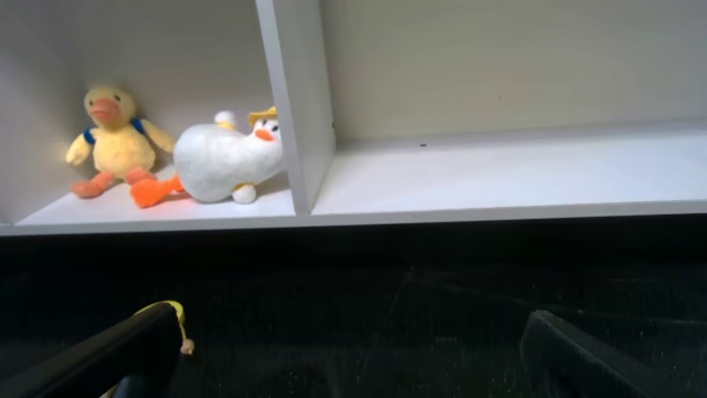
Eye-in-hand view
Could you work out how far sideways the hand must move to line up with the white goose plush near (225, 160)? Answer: Just about 123 millimetres left.
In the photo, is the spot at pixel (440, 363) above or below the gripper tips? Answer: The spot at pixel (440, 363) appears below the gripper tips in the photo.
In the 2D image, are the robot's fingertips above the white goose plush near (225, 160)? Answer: No.
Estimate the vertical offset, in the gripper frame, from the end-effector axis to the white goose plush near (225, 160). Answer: You'd move 52 millimetres down.
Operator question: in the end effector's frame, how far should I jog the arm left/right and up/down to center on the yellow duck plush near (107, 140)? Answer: You'd move 286 millimetres left and 59 millimetres down.
